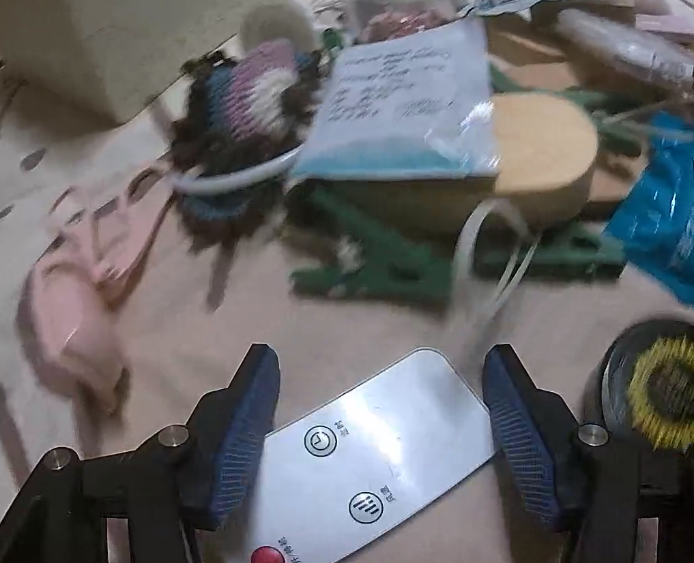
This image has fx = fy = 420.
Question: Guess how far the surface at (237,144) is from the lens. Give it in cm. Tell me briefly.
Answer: The depth is 15.0cm.

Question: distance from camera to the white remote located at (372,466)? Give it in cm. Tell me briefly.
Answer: Depth: 10.3cm.

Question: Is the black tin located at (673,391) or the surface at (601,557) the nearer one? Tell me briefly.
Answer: I'd say the surface at (601,557).

